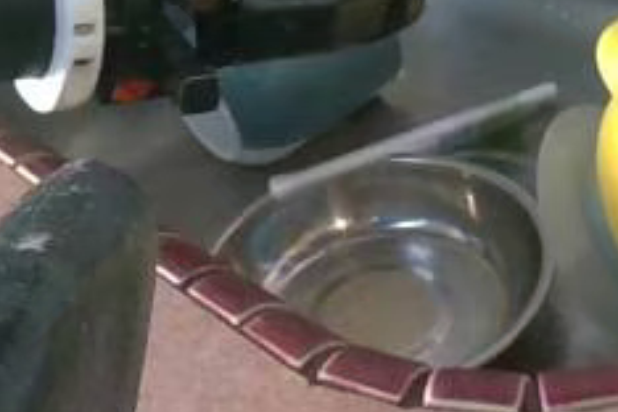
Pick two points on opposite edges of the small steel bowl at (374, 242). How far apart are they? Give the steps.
Actual size ≈ 13.1 cm
Edges: (249, 206), (544, 291)
Size in pixels = √((544 − 249)² + (291 − 206)²) = 307 px
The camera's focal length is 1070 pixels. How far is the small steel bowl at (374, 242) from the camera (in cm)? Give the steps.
Distance = focal length × actual size / size in pixels = 1070 × 13.1 / 307 = 45.7 cm
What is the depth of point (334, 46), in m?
0.31
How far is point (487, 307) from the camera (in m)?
0.41
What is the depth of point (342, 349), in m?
0.21
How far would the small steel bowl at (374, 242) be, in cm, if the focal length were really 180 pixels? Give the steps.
Distance = focal length × actual size / size in pixels = 180 × 13.1 / 307 = 7.7 cm
